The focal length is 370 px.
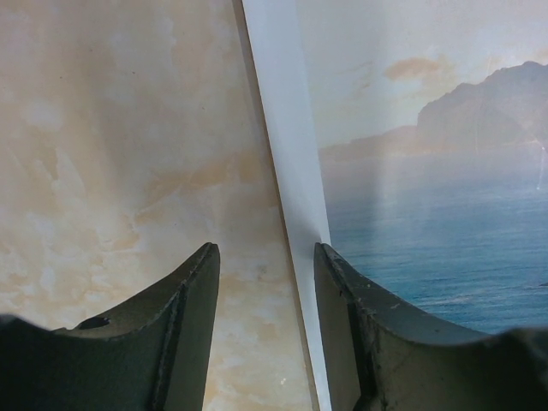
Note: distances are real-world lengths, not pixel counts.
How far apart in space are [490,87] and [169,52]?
0.11 m

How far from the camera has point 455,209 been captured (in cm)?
14.1

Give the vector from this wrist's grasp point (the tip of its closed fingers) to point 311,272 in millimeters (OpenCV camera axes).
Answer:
(19, 9, 9)

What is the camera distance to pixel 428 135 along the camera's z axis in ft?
0.44

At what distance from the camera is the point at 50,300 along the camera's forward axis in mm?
180

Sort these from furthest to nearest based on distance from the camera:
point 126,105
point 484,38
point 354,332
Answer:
point 126,105 → point 484,38 → point 354,332

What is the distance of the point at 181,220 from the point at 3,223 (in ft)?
0.29

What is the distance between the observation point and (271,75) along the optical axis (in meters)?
0.13

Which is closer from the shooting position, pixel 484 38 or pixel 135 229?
pixel 484 38

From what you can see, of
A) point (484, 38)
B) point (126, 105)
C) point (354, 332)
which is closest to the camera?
point (354, 332)

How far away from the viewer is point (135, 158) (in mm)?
150

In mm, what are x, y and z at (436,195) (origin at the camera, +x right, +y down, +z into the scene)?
(61, -4, 140)

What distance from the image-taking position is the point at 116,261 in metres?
0.17

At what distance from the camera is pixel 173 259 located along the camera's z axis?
0.539 ft

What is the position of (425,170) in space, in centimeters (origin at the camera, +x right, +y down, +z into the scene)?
(5.6, -1.3, 13.8)

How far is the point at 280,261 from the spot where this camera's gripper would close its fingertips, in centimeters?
1.2

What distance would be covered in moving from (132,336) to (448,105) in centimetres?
12.3

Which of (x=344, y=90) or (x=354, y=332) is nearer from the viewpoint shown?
(x=354, y=332)

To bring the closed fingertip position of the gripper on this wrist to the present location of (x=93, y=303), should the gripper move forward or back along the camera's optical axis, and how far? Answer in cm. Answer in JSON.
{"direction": "forward", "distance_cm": 2.8}

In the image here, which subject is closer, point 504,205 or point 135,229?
point 504,205

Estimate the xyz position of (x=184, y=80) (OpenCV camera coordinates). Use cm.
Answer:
(-3.4, -4.7, 13.8)

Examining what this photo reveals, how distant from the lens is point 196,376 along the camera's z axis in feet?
0.33

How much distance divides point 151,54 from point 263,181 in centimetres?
6.3

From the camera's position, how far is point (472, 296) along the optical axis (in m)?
0.15

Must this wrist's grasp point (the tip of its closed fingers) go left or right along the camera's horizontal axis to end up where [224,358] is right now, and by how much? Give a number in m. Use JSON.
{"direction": "left", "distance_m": 0.021}

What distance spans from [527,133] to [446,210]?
0.123 ft
